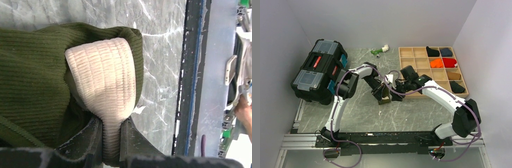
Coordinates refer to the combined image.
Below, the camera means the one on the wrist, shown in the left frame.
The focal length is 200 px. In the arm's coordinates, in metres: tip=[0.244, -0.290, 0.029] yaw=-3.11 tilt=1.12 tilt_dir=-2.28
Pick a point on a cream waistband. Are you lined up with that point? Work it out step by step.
Cream waistband: pixel (103, 75)
Spot straight below the gripper: (95, 111)
Error right in the picture ≈ -0.027 m (measured in the arm's xy plane; from this camera angle, the point appears right of the landing spot)
Error up in the picture ≈ 0.032 m
Picture right, in the arm's axes = (cos(yaw), sin(yaw)) = (cos(-3.11), sin(-3.11)) = (-1.000, -0.032)
Picture up, in the arm's axes = (-sin(yaw), cos(yaw)) = (0.032, -1.000)
Move = error right × picture right + error up × picture up = -0.027 × (-1.000, -0.032) + 0.032 × (0.032, -1.000) = (0.028, -0.031) m
New position = tip + move = (0.244, -0.290) + (0.028, -0.031) = (0.272, -0.321) m
Length of the move = √(0.028² + (-0.031)²) = 0.042 m
Lined up (within 0.02 m)? 0.042 ≥ 0.02, so no
